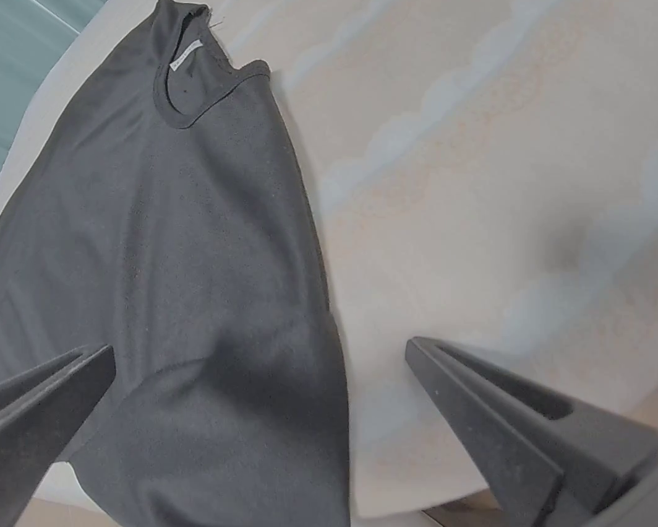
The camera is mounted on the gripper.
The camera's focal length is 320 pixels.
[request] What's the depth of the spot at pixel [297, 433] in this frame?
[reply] 10.3 centimeters.
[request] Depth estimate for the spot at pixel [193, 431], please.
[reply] 11.7 centimeters.
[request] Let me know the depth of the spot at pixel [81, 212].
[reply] 21.6 centimeters.
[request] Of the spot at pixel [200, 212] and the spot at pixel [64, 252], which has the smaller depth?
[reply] The spot at pixel [200, 212].
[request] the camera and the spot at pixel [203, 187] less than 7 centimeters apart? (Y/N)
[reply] N.
